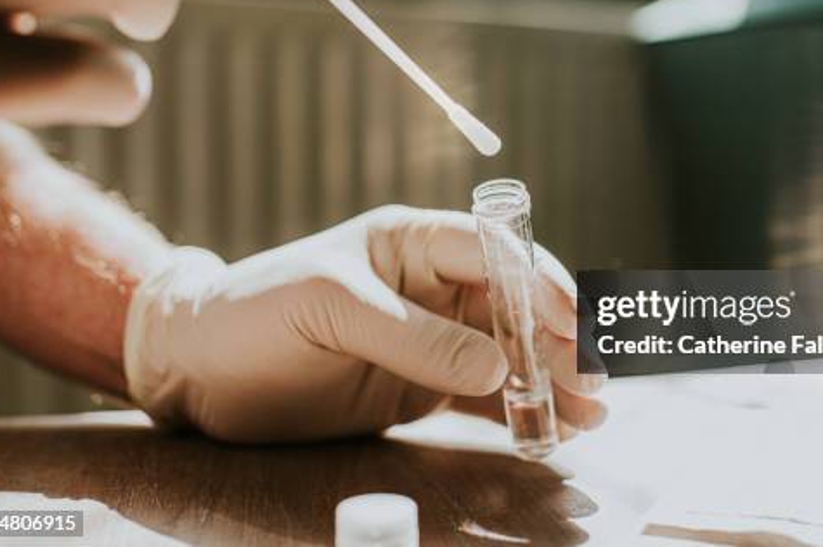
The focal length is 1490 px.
[INFO] range the surface at (213, 355) to the glass test tube at (517, 312): 11.7cm
[INFO] true distance the surface at (110, 239) to the white latex glove at (340, 334): 14.4cm
[INFO] camera-to-glass test tube distance: 53.1cm
[INFO] the white latex glove at (340, 334) z distance from camera: 54.0cm
[INFO] the surface at (73, 224) distance to camera: 63.8cm
[INFO] camera range to the surface at (744, 347): 59.5cm
